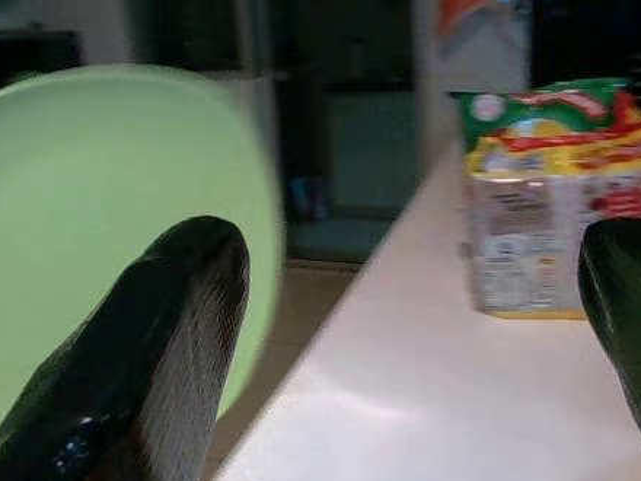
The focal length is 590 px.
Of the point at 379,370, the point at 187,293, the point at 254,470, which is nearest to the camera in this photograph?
the point at 187,293

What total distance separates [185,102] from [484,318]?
0.861ft

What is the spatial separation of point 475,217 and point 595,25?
1.770 feet

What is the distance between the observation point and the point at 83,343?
0.220 feet

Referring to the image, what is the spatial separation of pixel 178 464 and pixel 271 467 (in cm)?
25.8

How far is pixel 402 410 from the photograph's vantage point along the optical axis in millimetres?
348

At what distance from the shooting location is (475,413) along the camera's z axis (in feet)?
1.11

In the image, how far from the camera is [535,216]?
1.343 ft

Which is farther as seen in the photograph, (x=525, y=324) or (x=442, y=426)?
(x=525, y=324)

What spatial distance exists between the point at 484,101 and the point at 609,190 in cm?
16.1

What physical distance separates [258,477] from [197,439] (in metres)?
0.25

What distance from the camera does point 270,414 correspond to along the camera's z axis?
0.36 m

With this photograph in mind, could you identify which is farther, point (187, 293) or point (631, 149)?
point (631, 149)

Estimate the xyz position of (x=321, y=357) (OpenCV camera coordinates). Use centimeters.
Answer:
(0.1, 7.9, 41.1)

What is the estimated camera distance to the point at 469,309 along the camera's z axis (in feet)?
1.50

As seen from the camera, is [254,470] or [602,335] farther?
[254,470]

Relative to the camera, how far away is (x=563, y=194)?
39.9cm

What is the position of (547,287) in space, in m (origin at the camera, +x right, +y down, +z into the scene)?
(0.166, 0.035, 0.422)

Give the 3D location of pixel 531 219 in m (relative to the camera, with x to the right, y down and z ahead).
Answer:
(0.151, -0.015, 0.411)

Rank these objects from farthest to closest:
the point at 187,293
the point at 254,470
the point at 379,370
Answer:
1. the point at 379,370
2. the point at 254,470
3. the point at 187,293

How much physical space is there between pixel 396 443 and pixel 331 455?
1.39 inches

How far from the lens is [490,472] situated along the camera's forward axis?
29.5 cm

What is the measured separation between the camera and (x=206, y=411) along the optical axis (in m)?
0.09
